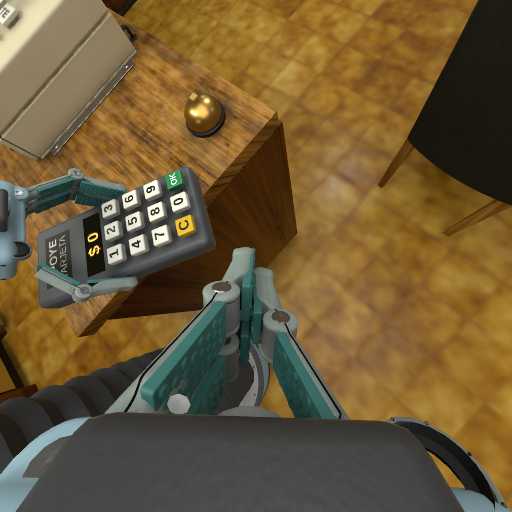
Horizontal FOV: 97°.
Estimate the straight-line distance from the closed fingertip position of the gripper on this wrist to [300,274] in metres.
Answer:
1.171

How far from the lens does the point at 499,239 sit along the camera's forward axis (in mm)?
1095

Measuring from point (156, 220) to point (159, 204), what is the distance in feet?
0.061

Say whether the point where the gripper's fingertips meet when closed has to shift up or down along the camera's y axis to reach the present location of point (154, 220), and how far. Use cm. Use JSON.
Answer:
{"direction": "up", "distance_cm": 6.1}

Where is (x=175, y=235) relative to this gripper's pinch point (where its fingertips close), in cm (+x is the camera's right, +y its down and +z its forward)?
(-8.9, -4.4, 12.2)

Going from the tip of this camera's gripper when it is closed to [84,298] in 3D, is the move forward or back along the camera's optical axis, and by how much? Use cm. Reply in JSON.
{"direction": "forward", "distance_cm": 9.6}

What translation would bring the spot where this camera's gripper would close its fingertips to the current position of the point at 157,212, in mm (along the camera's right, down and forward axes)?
(-109, -70, 121)

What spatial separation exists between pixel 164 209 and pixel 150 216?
0.017 metres

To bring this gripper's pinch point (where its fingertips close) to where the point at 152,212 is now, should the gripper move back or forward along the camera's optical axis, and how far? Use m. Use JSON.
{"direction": "forward", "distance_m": 0.123}

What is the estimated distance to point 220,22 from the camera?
1763 millimetres

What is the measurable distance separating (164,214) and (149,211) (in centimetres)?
2.0

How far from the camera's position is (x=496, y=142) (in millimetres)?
649

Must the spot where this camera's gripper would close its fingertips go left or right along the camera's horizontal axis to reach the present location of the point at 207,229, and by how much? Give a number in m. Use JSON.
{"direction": "left", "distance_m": 0.053}

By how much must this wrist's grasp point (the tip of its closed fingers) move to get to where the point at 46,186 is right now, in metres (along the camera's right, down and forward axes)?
(-0.214, -0.093, 0.100)

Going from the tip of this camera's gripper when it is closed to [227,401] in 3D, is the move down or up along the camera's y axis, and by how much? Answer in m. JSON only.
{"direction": "down", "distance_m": 0.434}

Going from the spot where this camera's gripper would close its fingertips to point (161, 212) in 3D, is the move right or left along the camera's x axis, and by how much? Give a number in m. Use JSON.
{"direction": "left", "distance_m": 0.104}

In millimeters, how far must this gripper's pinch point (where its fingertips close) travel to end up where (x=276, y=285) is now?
1173

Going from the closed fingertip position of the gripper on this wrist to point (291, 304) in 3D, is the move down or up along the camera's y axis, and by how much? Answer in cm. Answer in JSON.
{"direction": "down", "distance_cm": 24.9}

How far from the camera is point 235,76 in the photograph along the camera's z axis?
5.355 ft

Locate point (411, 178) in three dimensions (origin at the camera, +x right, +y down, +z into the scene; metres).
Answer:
(0.858, -0.427, 1.236)
